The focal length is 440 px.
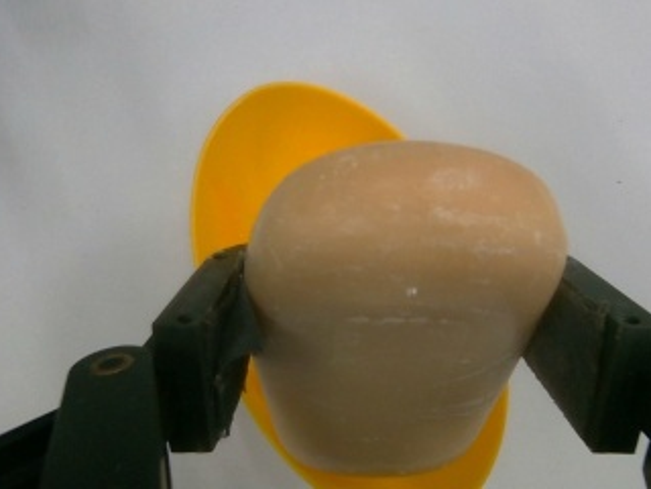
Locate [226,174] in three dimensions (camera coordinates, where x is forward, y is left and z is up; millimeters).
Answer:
(137, 30, 21)

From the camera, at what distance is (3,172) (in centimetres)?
19.1

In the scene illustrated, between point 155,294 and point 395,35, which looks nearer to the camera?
point 155,294

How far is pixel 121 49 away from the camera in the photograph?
202 millimetres

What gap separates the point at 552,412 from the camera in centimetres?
16.6

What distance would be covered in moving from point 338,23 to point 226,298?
0.550 ft

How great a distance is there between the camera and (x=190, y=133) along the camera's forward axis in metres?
0.193

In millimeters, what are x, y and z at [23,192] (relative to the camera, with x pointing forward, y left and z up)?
(189, 126, 22)

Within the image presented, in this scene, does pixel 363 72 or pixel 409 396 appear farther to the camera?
pixel 363 72

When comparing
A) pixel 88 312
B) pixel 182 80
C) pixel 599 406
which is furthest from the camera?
pixel 182 80

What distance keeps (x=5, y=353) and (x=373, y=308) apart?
6.64 inches

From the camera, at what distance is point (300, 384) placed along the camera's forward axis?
86 millimetres

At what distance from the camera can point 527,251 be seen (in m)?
0.073

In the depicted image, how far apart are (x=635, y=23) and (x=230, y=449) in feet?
0.848

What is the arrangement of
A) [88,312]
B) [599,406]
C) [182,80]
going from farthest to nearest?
[182,80]
[88,312]
[599,406]

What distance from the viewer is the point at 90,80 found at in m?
0.199

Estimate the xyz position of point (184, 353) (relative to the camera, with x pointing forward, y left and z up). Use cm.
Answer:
(6.8, 2.1, -1.7)

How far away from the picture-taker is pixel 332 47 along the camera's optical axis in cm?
20.0

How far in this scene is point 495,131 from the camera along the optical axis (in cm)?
19.1

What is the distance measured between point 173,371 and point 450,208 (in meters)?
0.051

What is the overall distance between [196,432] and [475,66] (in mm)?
190

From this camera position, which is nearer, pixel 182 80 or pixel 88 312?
pixel 88 312
